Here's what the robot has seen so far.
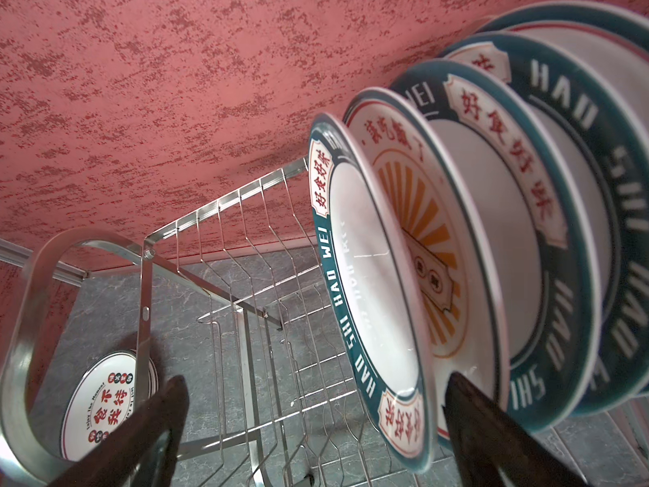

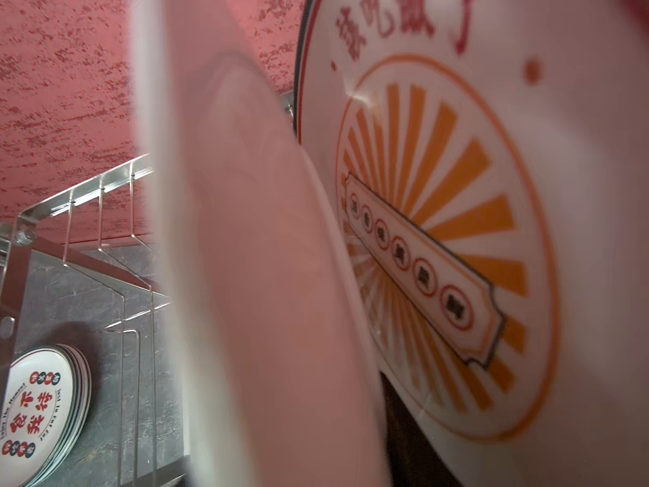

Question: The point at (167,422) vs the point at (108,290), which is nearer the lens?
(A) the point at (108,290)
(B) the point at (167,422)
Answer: (B) the point at (167,422)

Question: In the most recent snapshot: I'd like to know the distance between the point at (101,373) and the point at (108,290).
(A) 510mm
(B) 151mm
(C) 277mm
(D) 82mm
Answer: (B) 151mm

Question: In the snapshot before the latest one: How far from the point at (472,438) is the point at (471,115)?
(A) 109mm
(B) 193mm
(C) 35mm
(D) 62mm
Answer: (A) 109mm

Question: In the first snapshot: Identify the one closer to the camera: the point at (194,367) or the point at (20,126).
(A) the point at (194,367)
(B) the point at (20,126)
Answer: (B) the point at (20,126)

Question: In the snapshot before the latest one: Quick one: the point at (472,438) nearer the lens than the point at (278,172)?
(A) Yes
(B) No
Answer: (A) Yes

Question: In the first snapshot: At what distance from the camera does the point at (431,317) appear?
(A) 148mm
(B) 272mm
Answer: (A) 148mm

